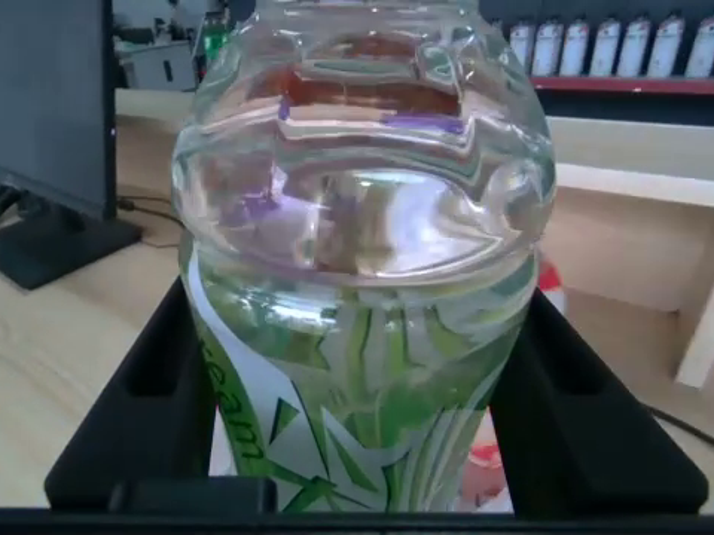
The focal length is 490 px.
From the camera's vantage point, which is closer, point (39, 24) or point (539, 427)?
point (539, 427)

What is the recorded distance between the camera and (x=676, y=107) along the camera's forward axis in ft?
5.67

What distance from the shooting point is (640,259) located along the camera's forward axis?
0.51 m

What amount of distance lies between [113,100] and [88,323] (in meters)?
0.24

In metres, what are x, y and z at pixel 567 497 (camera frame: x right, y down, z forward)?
(0.029, 0.032, 0.073)

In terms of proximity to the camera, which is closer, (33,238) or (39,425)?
(39,425)

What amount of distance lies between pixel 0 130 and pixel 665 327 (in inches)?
32.10

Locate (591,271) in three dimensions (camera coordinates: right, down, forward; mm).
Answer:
(242, 4, 541)

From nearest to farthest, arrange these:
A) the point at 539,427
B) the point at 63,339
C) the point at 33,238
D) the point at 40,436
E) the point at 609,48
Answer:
the point at 539,427 < the point at 40,436 < the point at 63,339 < the point at 33,238 < the point at 609,48

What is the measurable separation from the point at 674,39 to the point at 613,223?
146.0 centimetres

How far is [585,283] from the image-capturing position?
0.55m

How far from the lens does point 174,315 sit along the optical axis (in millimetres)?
94

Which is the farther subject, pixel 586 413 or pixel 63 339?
pixel 63 339

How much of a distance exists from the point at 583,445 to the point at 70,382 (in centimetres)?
49.6

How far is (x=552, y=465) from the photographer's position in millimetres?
78

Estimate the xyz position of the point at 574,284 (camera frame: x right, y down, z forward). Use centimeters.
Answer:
(23.3, 1.8, 55.8)

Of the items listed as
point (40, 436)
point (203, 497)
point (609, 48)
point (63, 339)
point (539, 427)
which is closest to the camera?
point (203, 497)

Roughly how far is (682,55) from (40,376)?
1.94 metres

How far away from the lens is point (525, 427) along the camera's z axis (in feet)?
0.29

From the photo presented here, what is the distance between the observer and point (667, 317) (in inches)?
20.20

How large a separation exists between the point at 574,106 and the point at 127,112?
1.67 metres

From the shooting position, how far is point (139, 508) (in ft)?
0.19

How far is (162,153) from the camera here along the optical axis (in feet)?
2.60
